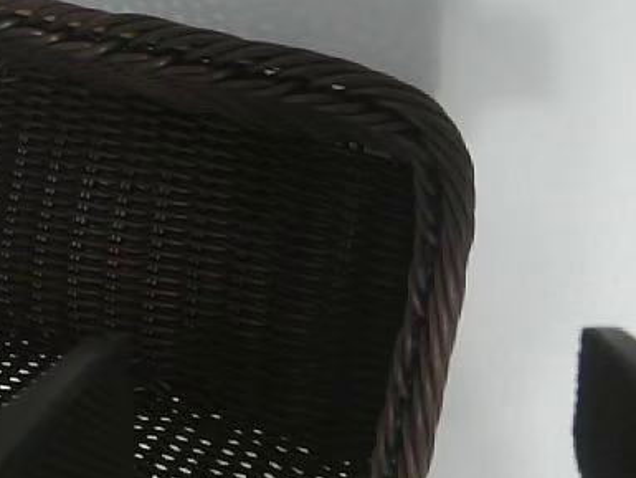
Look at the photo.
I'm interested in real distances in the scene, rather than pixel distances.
[INFO] spatial distance the spot at (441, 325) to the spot at (509, 2): 0.14 m.
[INFO] the spot at (248, 253) depth (from camera): 0.36 m.
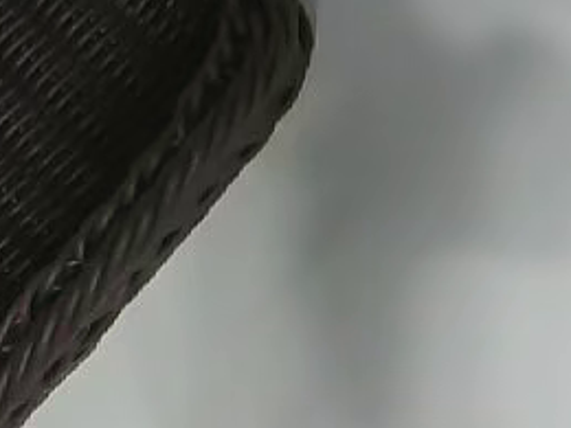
[INFO] spatial distance the spot at (484, 350) to the spot at (290, 165): 0.08 m.
[INFO] the spot at (23, 88) depth (from camera): 0.38 m.
